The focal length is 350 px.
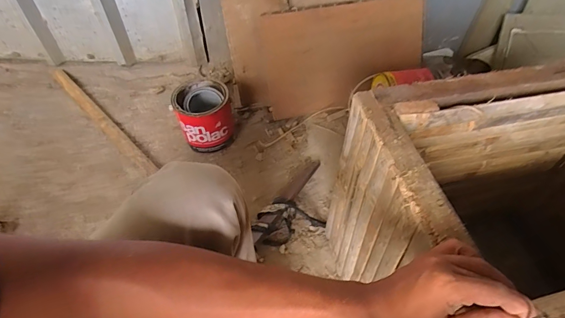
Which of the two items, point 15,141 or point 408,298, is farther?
point 15,141

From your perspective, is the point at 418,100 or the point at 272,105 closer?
the point at 418,100

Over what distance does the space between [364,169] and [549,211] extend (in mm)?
535

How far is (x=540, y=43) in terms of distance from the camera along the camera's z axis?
1032 millimetres

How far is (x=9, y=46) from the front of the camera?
3.969 feet

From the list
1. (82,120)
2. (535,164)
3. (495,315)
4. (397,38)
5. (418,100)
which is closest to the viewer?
(495,315)

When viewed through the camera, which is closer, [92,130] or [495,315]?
[495,315]

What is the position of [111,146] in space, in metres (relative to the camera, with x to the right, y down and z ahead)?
(-0.492, -0.035, 1.018)

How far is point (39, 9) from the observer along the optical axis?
1116 millimetres

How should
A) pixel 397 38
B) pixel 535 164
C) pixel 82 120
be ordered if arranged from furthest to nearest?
pixel 82 120, pixel 397 38, pixel 535 164

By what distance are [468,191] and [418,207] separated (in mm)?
370

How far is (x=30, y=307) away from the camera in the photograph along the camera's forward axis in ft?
0.759

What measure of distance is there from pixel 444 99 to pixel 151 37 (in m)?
1.007

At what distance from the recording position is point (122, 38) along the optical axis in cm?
117.5

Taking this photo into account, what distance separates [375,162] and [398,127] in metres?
0.055

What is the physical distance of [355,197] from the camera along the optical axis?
22.01 inches

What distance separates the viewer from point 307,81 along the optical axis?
1.050 meters

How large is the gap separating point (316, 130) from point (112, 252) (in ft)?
2.621

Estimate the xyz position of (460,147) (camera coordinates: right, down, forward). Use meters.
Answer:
(0.290, -0.018, 0.558)

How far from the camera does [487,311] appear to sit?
0.286m

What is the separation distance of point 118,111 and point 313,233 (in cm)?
74.2

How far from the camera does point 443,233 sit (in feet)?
1.173

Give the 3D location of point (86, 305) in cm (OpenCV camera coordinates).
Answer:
(-14.0, 10.5, 25.2)
